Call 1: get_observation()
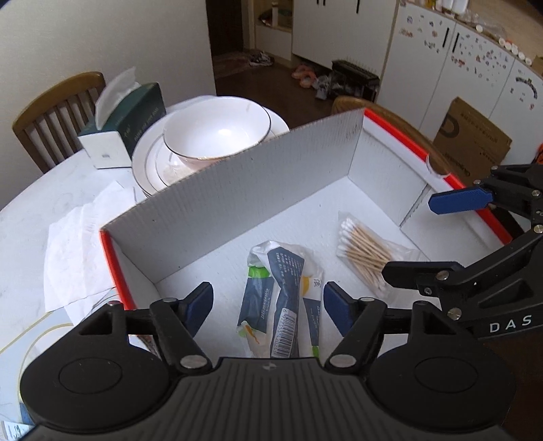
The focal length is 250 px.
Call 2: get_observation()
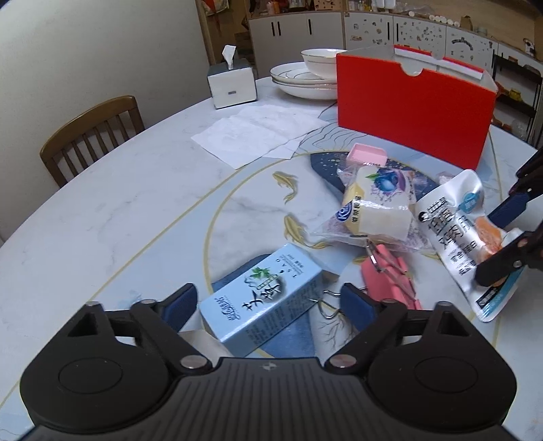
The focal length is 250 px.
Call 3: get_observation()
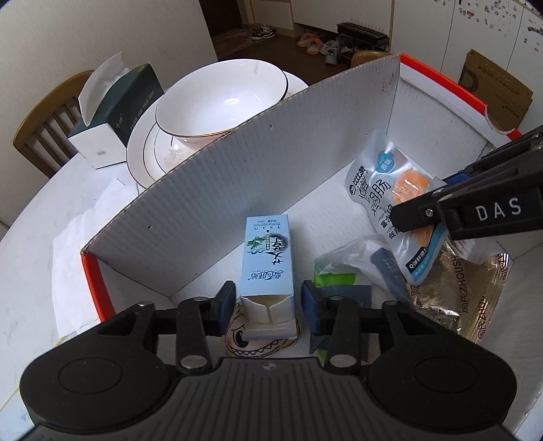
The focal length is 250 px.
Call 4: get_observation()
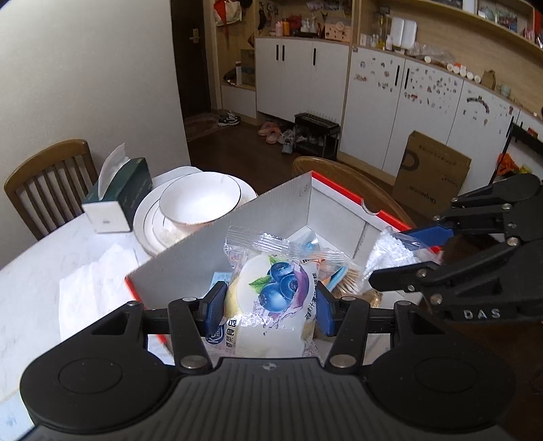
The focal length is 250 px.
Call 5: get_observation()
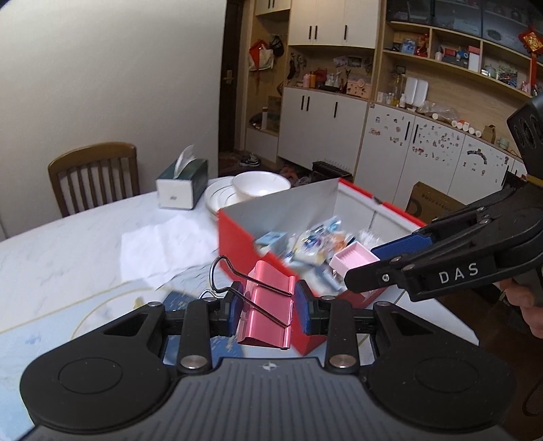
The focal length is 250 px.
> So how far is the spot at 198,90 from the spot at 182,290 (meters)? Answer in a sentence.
They're about 1.135 m apart.
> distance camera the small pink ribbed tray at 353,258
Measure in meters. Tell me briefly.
Depth: 0.202 m.
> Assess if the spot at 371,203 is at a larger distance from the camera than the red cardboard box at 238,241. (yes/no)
Yes
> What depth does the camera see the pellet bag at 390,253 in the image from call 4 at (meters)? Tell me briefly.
0.180 m.
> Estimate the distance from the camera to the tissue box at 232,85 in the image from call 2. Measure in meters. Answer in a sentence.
It's 0.423 m away.
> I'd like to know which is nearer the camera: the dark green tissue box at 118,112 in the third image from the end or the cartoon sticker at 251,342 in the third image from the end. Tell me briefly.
Going with the cartoon sticker.
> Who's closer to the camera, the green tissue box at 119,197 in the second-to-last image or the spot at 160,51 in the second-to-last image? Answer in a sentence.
The green tissue box at 119,197 in the second-to-last image is the nearer one.
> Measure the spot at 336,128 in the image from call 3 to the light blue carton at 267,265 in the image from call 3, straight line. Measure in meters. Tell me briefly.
Estimated: 0.118 m.
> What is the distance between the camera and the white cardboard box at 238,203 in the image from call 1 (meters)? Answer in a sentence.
It's roughly 0.235 m from the lens.
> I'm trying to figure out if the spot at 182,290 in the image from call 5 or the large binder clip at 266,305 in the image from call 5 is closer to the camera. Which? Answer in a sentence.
The large binder clip at 266,305 in the image from call 5 is closer.
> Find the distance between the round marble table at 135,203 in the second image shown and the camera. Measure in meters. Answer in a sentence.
The round marble table at 135,203 in the second image shown sits about 0.269 m away.
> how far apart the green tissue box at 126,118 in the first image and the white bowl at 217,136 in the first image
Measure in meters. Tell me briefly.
Somewhere around 0.151 m.
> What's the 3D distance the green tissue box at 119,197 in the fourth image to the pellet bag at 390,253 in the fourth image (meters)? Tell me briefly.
approx 0.397 m
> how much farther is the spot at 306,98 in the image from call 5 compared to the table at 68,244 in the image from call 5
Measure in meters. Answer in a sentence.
The gap is 1.803 m.
